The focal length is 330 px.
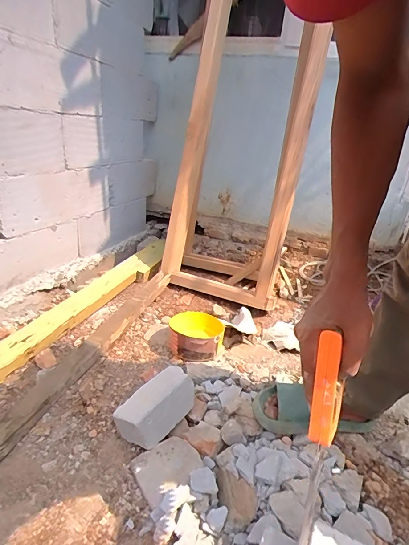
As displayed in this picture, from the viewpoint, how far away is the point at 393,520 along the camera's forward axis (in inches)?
24.85

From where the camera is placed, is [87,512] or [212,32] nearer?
[87,512]

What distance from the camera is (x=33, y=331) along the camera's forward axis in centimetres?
100.8

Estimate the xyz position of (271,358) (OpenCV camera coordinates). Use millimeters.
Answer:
(210, 269, 1035)

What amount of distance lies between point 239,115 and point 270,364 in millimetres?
1309

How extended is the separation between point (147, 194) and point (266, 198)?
0.695m

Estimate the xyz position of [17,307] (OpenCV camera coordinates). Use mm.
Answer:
(-662, 122, 1167)

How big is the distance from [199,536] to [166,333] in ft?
2.028

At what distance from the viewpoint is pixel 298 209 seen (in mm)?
1813

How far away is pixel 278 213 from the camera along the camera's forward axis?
4.033 ft

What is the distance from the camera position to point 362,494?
2.177 feet

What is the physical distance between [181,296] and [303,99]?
2.822ft

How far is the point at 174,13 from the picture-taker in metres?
2.138

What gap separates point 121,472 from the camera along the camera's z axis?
2.206 feet

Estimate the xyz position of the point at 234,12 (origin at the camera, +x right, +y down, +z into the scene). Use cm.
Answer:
(13.4, -116.1, 147.3)

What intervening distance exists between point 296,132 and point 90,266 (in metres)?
1.040

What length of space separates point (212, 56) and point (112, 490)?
1.480m

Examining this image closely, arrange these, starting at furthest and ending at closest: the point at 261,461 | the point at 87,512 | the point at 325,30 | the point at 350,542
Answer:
1. the point at 325,30
2. the point at 261,461
3. the point at 87,512
4. the point at 350,542

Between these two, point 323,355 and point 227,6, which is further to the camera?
point 227,6

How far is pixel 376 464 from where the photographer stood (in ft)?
2.363

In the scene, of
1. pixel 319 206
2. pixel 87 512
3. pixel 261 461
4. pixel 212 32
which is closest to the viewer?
pixel 87 512

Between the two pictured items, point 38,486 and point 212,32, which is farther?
point 212,32

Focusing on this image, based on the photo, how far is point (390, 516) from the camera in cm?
63.7
